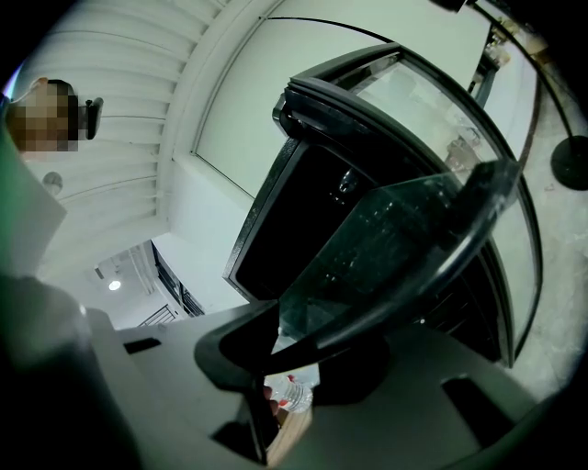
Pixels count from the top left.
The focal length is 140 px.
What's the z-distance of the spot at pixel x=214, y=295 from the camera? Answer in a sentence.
The z-distance from the camera to the spot at pixel x=214, y=295 is 1725 millimetres.
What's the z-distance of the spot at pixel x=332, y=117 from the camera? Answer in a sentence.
The z-distance from the camera to the spot at pixel x=332, y=117 is 108 millimetres.
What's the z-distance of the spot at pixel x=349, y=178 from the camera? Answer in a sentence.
The z-distance from the camera to the spot at pixel x=349, y=178 is 185 millimetres.
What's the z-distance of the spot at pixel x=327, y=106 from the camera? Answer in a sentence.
The z-distance from the camera to the spot at pixel x=327, y=106 is 97 millimetres.
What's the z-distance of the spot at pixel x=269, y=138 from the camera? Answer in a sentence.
The z-distance from the camera to the spot at pixel x=269, y=138 is 946 millimetres.
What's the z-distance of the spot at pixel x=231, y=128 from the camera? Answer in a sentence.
The z-distance from the camera to the spot at pixel x=231, y=128 is 1026 millimetres.
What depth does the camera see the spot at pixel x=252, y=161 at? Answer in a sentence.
In camera coordinates, the spot at pixel x=252, y=161 has a depth of 1065 millimetres.
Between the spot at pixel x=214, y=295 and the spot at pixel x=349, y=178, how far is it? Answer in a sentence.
The 3D distance between the spot at pixel x=349, y=178 and the spot at pixel x=214, y=295 comes to 2189 millimetres.
